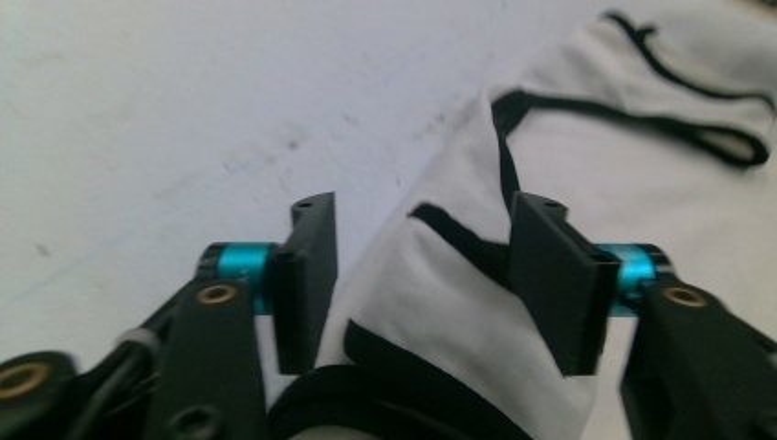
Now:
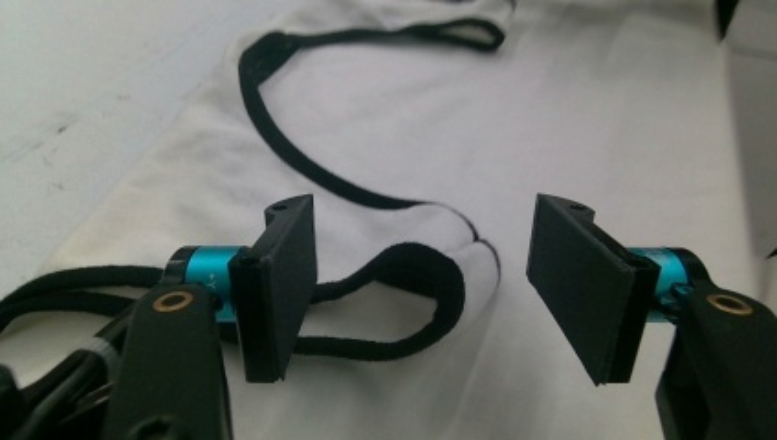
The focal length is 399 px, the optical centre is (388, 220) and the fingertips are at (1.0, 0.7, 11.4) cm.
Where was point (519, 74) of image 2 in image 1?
[772, 203]
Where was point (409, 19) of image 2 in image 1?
[655, 106]
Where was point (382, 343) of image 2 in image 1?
out of view
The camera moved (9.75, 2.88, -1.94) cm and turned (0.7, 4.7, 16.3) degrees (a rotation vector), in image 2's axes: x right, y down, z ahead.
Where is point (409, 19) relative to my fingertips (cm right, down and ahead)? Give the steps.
In image 1: (655, 106)
Lens distortion: small
Corrected for the turn = (655, 106) rotated by (-0.7, -4.7, -16.3) degrees = (570, 54)
Disparity in x = 570 − 409 = 161 px
Pixels from centre = 570 − 388 = 182 px
Depth = (focal length × move right − pixels from centre × move ahead) / disparity = (399 × 9.75 − 182 × (-1.94)) / 161 = (3890.25 − (-353.08)) / 161 = 4243.33 / 161 = 26.4 cm
Right of the camera = (x − centre x) × depth / focal length = (409 − 388) × 26.4 / 399 = 1.4 cm
Down from the camera = (y − centre y) × depth / focal length = (19 − 220) × 26.4 / 399 = -13.3 cm
Offset = (right, down, depth) − fingertips = (1.4, -13.3, 26.4) − (1.0, 0.7, 11.4) = (0.4, -14.0, 15.0) cm
Is that point where the fingertips would close? no
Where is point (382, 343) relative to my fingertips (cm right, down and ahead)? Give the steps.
In image 1: out of view, so can't triangulate
Depth ≈ 12.8 cm
Right of the camera = (x − centre x) × depth / focal length = (382 − 388) × 12.8 / 399 = -0.2 cm
Down from the camera = (y − centre y) × depth / focal length = (343 − 220) × 12.8 / 399 = 3.9 cm
Offset = (right, down, depth) − fingertips = (-0.2, 3.9, 12.8) − (1.0, 0.7, 11.4) = (-1.2, 3.2, 1.4) cm
Is that point where the fingertips would close? no
